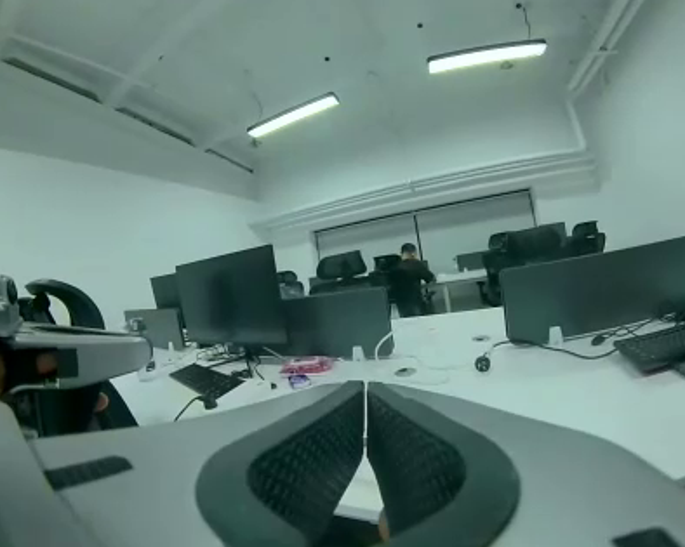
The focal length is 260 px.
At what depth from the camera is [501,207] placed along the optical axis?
3.395 meters

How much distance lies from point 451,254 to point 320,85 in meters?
3.011

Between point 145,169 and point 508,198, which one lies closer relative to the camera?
point 145,169

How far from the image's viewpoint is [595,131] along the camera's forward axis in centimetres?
218.3

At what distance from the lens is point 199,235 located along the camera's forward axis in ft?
11.077

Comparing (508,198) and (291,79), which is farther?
(508,198)

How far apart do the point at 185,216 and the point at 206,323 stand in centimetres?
278.6

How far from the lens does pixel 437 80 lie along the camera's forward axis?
2789mm

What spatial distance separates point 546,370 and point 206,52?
3.564m

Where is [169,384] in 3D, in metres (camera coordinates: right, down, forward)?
(-0.657, 0.427, 0.885)

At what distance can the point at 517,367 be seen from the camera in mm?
601

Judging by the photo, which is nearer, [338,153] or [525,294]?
[525,294]

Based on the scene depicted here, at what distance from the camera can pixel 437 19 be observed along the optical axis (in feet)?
6.138

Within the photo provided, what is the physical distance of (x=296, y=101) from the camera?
10.260 ft

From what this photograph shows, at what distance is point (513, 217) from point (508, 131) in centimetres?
126.1

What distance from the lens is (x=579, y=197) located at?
2709 millimetres

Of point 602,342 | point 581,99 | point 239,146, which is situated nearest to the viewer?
point 602,342

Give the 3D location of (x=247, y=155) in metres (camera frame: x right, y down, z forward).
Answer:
(-1.737, -2.095, 4.354)

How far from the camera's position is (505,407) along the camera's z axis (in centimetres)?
45.7

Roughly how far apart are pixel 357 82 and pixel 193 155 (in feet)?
8.454

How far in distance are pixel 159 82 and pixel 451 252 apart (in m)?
4.533

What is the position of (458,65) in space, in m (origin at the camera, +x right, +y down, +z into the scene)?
(1.060, -1.957, 1.888)

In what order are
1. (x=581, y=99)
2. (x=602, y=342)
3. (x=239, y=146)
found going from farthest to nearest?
1. (x=239, y=146)
2. (x=581, y=99)
3. (x=602, y=342)
